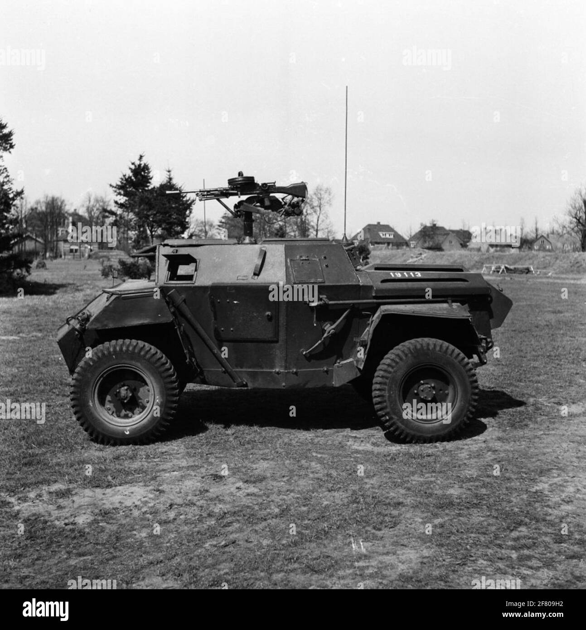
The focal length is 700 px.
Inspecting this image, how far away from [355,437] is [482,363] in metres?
1.56

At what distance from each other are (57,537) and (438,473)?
3135mm

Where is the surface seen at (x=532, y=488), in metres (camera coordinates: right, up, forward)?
(1.94, -1.41, 5.71)

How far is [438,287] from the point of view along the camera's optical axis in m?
7.38

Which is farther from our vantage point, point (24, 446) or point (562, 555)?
point (24, 446)

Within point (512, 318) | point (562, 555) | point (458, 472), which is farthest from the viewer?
point (512, 318)

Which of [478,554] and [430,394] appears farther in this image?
[430,394]

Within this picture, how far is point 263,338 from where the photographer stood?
7.17 m

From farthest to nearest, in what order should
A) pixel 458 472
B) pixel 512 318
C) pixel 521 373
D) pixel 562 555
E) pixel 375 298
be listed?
pixel 512 318 → pixel 521 373 → pixel 375 298 → pixel 458 472 → pixel 562 555

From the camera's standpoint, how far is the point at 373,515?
16.9 feet

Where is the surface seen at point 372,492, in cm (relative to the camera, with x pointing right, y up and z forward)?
(63, -141, 561)

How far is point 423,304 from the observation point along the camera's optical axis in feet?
23.7

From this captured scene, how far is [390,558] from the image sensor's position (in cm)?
443

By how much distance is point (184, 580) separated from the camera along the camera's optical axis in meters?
4.15

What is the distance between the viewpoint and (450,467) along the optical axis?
625cm

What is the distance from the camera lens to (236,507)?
5352mm

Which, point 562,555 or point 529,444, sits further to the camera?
point 529,444

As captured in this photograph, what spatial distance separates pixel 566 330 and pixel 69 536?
13593 millimetres

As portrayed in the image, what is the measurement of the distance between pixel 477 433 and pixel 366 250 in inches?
698

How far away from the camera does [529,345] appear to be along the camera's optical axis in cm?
1362

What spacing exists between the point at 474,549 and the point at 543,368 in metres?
7.27

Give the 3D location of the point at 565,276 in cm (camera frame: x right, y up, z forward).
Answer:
(1684, 239, 4347)

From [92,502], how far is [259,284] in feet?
8.80
